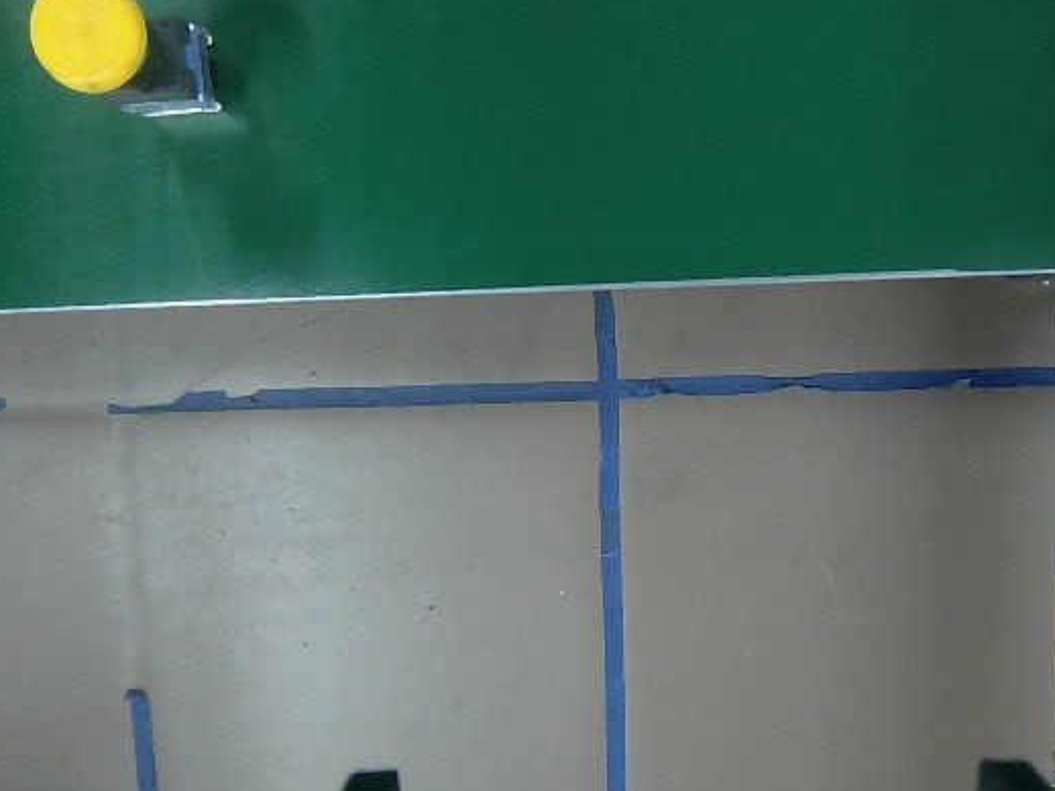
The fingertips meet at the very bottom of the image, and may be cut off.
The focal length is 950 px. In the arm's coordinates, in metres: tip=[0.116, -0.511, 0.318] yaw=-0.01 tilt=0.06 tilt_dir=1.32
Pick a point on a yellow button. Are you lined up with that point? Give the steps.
Yellow button: at (86, 21)
Spot straight below the gripper: (630, 522)
Offset right in the image: about -0.191 m
Offset up in the image: about 0.202 m
Image right, in the arm's axes = (cos(yaw), sin(yaw)) = (cos(-0.01), sin(-0.01)) = (1.000, -0.010)
Image up, in the arm's axes = (-sin(yaw), cos(yaw)) = (0.010, 1.000)
Move = offset right * image right + offset up * image up = -0.191 * (1.000, -0.010) + 0.202 * (0.010, 1.000) = (-0.189, 0.204) m
Target = tip + move = (0.116, -0.511) + (-0.189, 0.204) = (-0.073, -0.307) m
Length of the move = sqrt((-0.189)^2 + 0.204^2) = 0.278 m
Lined up (within 0.02 m)? 0.278 >= 0.02, so no
